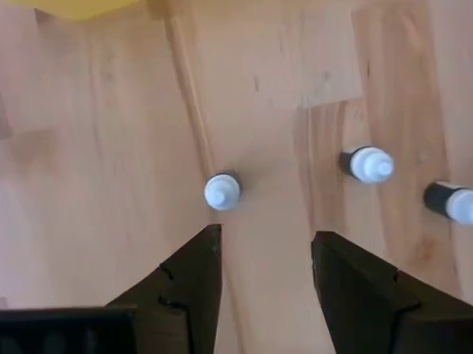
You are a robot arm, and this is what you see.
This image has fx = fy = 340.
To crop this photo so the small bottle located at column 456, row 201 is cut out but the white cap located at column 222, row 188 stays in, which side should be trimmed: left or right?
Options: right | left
right
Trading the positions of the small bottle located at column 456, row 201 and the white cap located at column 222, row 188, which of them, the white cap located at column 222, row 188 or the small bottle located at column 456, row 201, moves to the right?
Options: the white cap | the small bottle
the white cap
